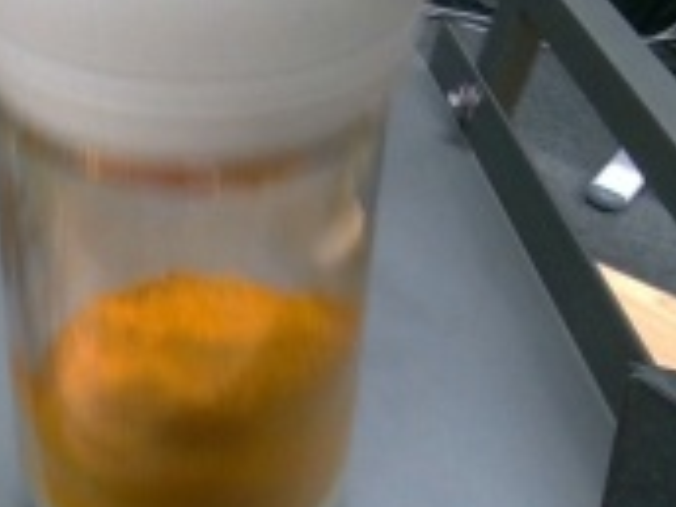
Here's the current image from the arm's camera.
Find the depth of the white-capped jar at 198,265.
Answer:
about 13.2 centimeters
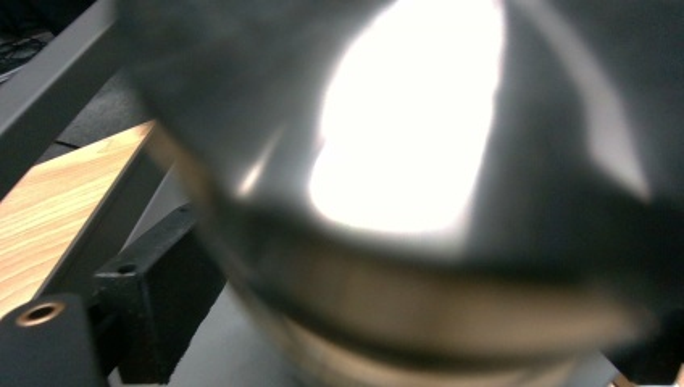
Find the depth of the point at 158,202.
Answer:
about 25.7 centimeters
